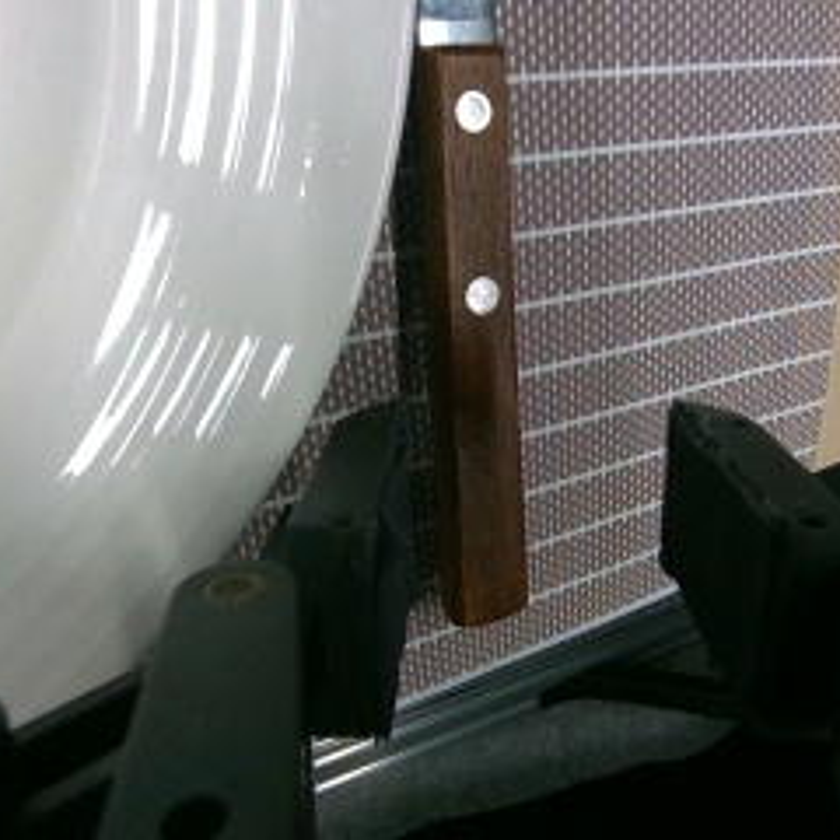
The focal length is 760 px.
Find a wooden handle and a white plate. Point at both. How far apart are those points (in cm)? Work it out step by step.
Wooden handle: pixel (463, 71), depth: about 11.0 cm
White plate: pixel (61, 187), depth: about 7.7 cm
Difference in the image plane: about 4.9 cm
Depth difference = 11.0 - 7.7 = 3.3 cm
Total distance = sqrt(difference in the image plane^2 + depth difference^2) = sqrt(4.9^2 + 3.3^2) = 5.9 cm
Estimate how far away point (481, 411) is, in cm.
12.8
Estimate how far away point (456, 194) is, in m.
0.114
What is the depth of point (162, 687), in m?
0.055
